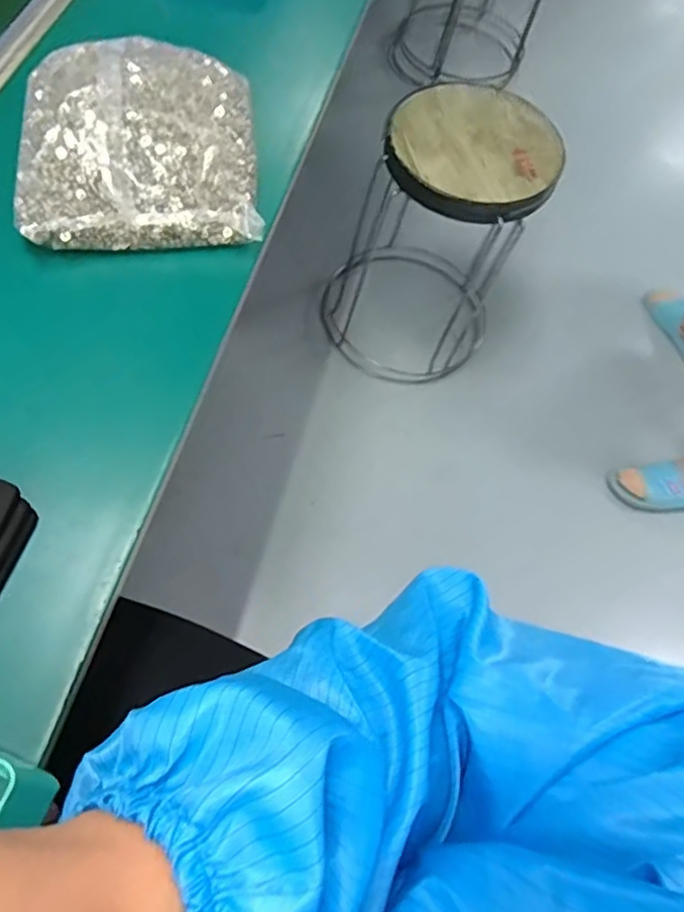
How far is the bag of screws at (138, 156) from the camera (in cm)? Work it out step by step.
Endpoints: (18, 143), (255, 143)
True size ≈ 20.5 cm
Size in pixels = 255 - 18 = 237 px
Focal length ≈ 640 px
Depth = focal length * true size / size in pixels = 640 * 20.5 / 237 = 55.4 cm
